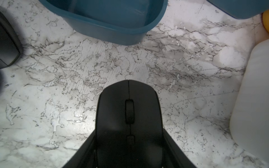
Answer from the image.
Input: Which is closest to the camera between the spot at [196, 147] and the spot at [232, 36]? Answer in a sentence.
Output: Checking the spot at [196, 147] against the spot at [232, 36], the one with less depth is the spot at [196, 147].
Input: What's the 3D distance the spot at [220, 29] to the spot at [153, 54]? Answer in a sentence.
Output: Measured in 3D, the distance from the spot at [220, 29] to the spot at [153, 54] is 16.8 centimeters.
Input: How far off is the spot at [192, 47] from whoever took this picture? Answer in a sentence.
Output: The distance between the lens and the spot at [192, 47] is 19.8 centimeters.
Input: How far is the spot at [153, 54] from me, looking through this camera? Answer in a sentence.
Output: The depth at the spot at [153, 54] is 18.6 centimeters.
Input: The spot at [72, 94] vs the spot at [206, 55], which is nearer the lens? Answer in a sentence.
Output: Of the spot at [72, 94] and the spot at [206, 55], the camera is closer to the spot at [72, 94].
